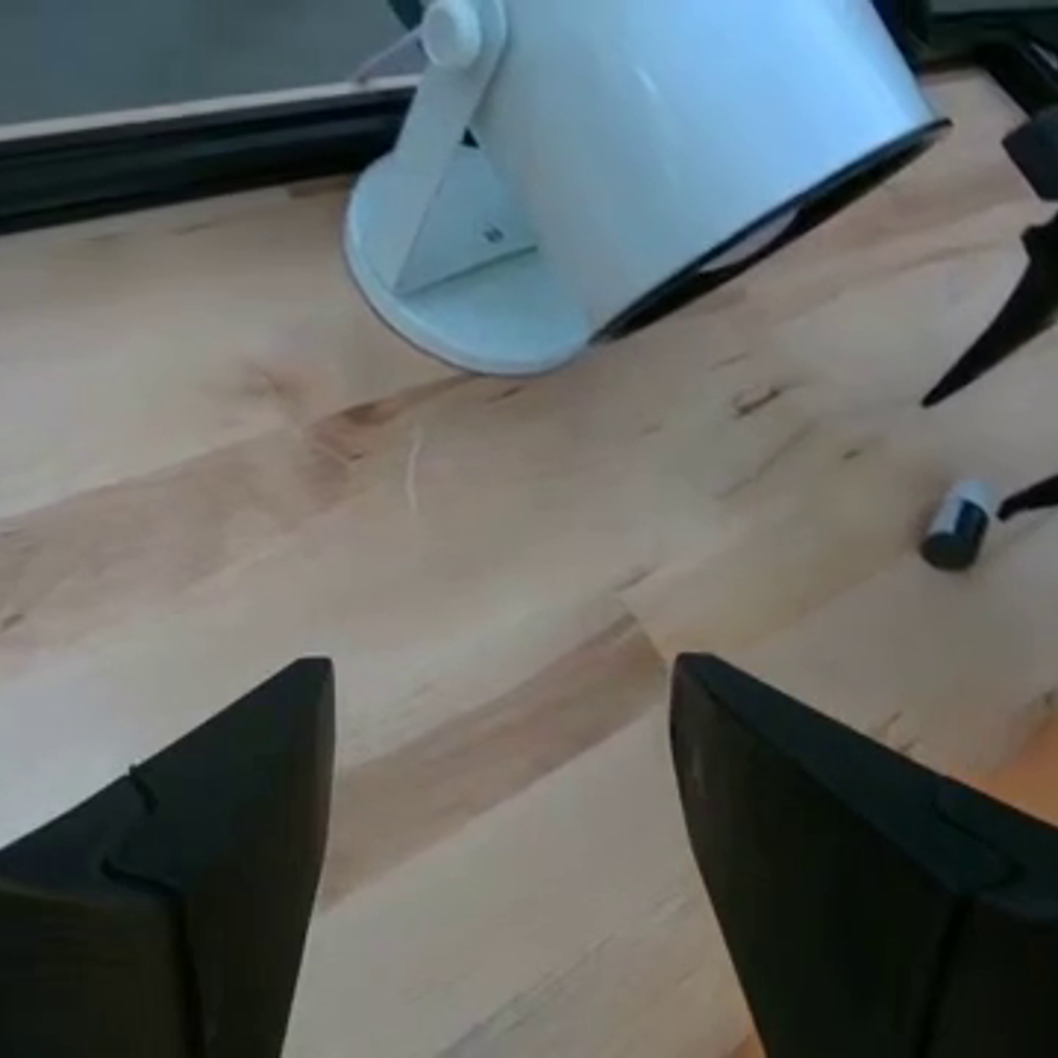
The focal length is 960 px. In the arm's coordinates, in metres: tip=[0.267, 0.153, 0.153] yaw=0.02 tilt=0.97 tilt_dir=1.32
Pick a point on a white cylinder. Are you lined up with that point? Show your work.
White cylinder: at (683, 116)
Where the gripper would land if it went straight down: (236, 941)
Gap right in the image ≈ 0.061 m
Gap up in the image ≈ 0.164 m
Image right, in the arm's axes = (cos(yaw), sin(yaw)) = (cos(0.02), sin(0.02)) = (1.000, 0.020)
Image up, in the arm's axes = (-sin(yaw), cos(yaw)) = (-0.020, 1.000)
Move = gap right × image right + gap up × image up = 0.061 × (1.000, 0.020) + 0.164 × (-0.020, 1.000) = (0.058, 0.165) m
Goal = tip + move = (0.267, 0.153) + (0.058, 0.165) = (0.325, 0.318) m
Length of the move = √(0.058² + 0.165²) = 0.175 m
Lined up (within 0.02 m)? 0.175 ≥ 0.02, so no
